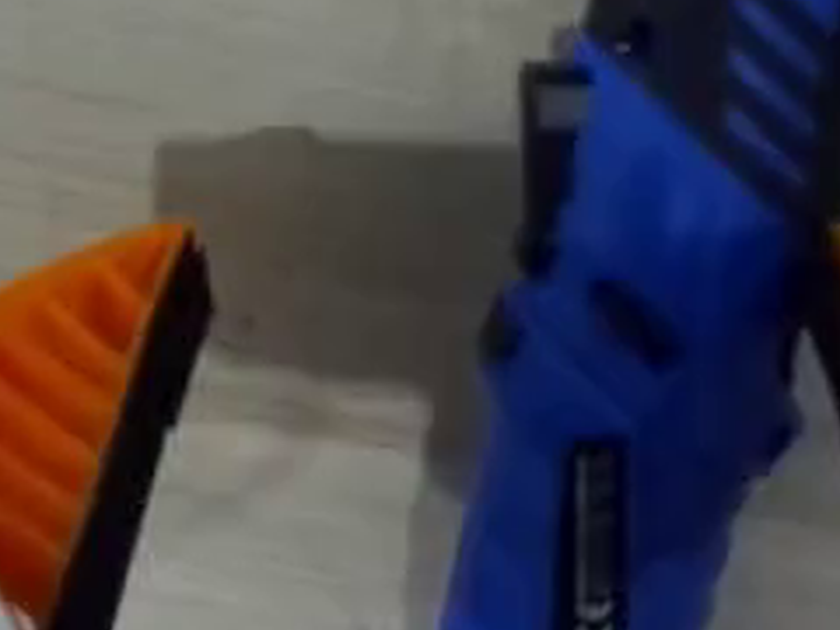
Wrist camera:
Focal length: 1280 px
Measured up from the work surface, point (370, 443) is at 0.0 centimeters.
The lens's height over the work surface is 22.9 centimeters.
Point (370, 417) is 0.0 centimeters above the work surface.
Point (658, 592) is 4.2 centimeters above the work surface.
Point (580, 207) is 3.5 centimeters above the work surface.
